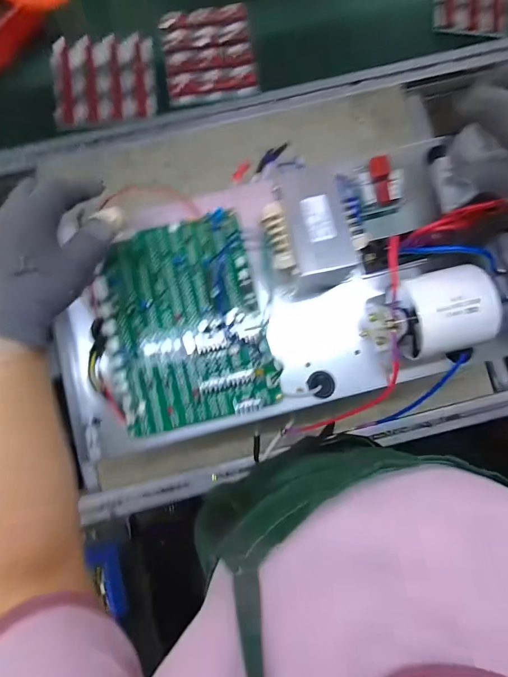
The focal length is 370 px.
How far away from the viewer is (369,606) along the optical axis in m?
0.179

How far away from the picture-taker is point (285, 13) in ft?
3.322

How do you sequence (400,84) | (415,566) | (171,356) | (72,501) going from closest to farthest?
(415,566) → (72,501) → (171,356) → (400,84)

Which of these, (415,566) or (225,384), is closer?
(415,566)

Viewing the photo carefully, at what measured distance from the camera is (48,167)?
66.2 cm

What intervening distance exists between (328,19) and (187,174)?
72.8 centimetres

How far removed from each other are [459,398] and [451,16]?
2.329 feet

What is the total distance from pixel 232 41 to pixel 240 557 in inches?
32.93

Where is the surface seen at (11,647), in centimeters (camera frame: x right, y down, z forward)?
(-13.8, 17.6, 20.8)

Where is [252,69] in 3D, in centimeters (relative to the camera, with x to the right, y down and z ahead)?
(-0.4, -50.8, 69.0)

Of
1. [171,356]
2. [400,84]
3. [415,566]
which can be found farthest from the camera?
[400,84]

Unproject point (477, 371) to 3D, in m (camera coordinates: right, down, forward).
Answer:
(0.393, 0.059, 0.643)

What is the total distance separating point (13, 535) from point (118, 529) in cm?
36.8

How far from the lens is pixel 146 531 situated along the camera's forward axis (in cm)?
62.3

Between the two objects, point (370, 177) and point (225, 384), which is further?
point (370, 177)

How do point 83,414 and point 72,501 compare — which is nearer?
point 72,501

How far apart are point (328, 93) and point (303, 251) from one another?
54.1 cm

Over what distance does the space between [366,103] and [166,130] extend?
0.380 meters

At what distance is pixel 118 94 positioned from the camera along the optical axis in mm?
681

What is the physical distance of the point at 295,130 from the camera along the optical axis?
27.63 inches

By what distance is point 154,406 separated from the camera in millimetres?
372

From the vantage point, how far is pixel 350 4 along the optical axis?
3.214 feet

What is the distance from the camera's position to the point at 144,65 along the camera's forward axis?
0.683 metres
